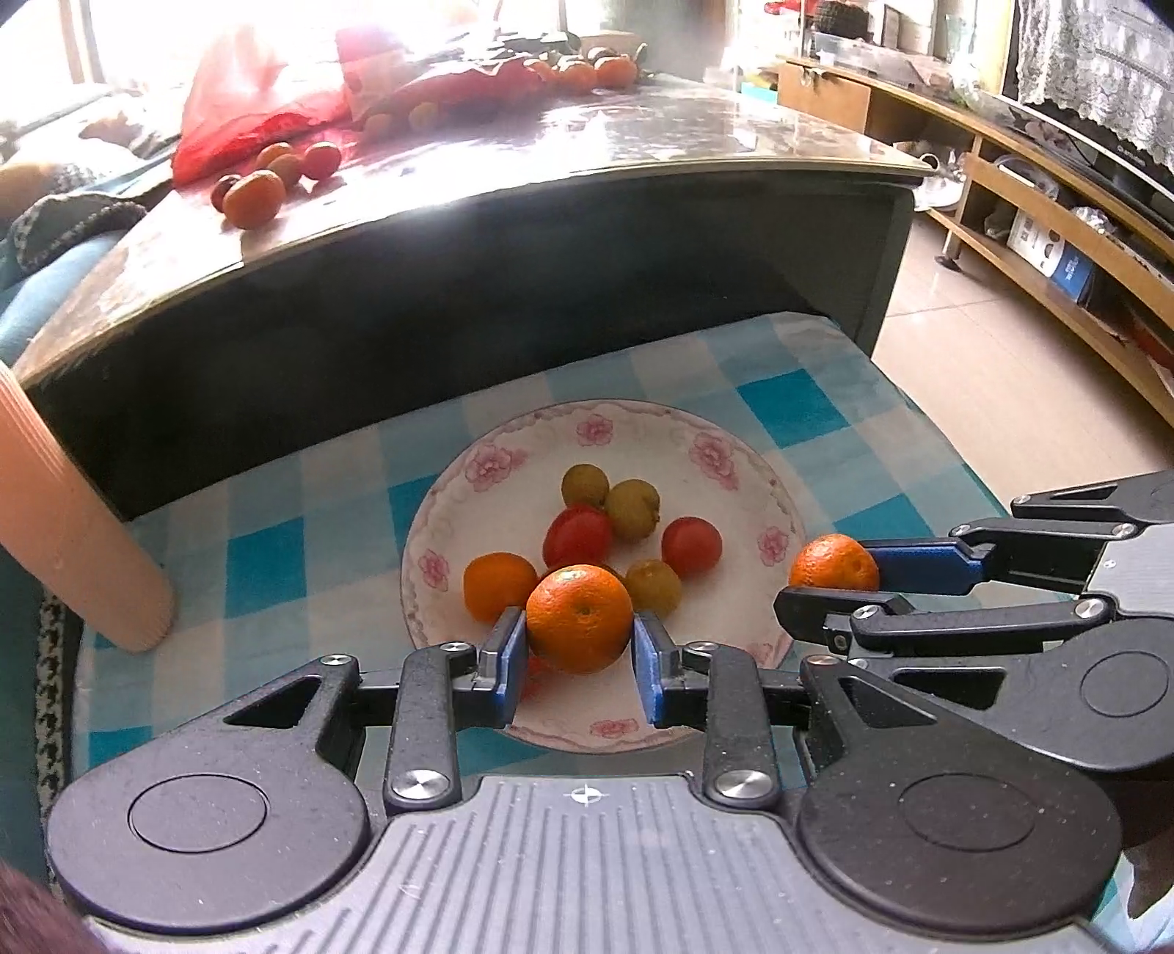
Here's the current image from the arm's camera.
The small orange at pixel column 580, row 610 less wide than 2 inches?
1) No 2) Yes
2

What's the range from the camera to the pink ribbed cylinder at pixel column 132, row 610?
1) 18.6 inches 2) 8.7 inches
2

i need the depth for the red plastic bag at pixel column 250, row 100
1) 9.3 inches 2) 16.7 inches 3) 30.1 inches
2

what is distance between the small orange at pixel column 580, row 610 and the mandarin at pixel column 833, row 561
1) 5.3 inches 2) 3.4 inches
2

